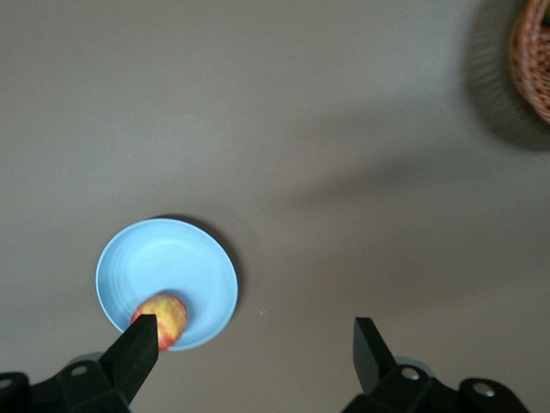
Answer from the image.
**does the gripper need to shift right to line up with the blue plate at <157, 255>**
No

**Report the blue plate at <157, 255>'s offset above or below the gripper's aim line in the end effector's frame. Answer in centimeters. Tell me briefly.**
Move 3.1 centimeters down.

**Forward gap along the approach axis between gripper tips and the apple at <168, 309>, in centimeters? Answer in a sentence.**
In the pointing direction, the distance still to close between the jaws and the apple at <168, 309> is 27.9 centimeters.

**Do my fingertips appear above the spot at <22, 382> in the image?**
Yes.

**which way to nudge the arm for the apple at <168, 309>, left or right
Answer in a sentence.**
To bring the tool in line with the apple at <168, 309>, nudge it left.

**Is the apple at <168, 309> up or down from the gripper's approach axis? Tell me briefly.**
Shift down.

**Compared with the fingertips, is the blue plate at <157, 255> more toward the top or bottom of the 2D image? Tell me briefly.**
The blue plate at <157, 255> is closer to the top edge than the fingertips.

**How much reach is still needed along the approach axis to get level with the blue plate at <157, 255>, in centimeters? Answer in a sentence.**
Depth-wise, along the approach, the blue plate at <157, 255> lies in front of the fingers by 31.4 centimeters.

